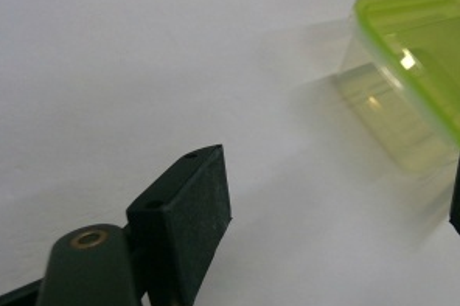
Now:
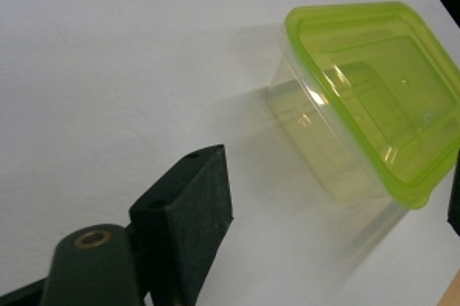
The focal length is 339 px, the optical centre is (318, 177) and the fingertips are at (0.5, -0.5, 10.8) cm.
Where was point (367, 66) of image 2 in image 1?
[429, 44]
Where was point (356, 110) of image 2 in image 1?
[427, 84]
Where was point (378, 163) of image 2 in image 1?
[454, 129]
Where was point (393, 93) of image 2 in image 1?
[456, 70]
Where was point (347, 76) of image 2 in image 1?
[414, 55]
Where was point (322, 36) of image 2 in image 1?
[385, 21]
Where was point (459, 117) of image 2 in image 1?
out of view
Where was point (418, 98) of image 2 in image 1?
out of view
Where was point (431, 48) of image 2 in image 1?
out of view
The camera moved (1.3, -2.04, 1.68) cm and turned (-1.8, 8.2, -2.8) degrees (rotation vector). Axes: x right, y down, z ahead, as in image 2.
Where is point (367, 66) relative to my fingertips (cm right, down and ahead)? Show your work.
Match in image 1: (429, 44)
Lens distortion: small
Without the rotation = (429, 44) rotated by (1.8, -8.2, 2.8) degrees = (385, 41)
Parallax in y = 41 − 66 = -25 px
Pixels from centre = 41 − 177 = -136 px
Depth = (focal length × move down − pixels from centre × move ahead) / parallax = (339 × (-2.04) − (-136) × 1.68) / (-25) = (-691.56 − (-228.48)) / (-25) = -463.08 / (-25) = 18.5 cm
Right of the camera = (x − centre x) × depth / focal length = (367 − 318) × 18.5 / 339 = 2.7 cm
Down from the camera = (y − centre y) × depth / focal length = (66 − 177) × 18.5 / 339 = -6.1 cm
From the fingertips = (right, down, depth) − fingertips = (2.7, -6.1, 18.5) − (0.5, -0.5, 10.8) = (2.2, -5.6, 7.7) cm
Would the fingertips close on that exact spot? no
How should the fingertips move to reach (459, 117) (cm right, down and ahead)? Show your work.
Match in image 1: out of view, so can't triangulate
Depth by eye ≈ 22.1 cm
Right of the camera = (x − centre x) × depth / focal length = (459 − 318) × 22.1 / 339 = 9.2 cm
Down from the camera = (y − centre y) × depth / focal length = (117 − 177) × 22.1 / 339 = -3.9 cm
From the fingertips = (right, down, depth) − fingertips = (9.2, -3.9, 22.1) − (0.5, -0.5, 10.8) = (8.7, -3.4, 11.3) cm
Would the fingertips close on that exact spot? no
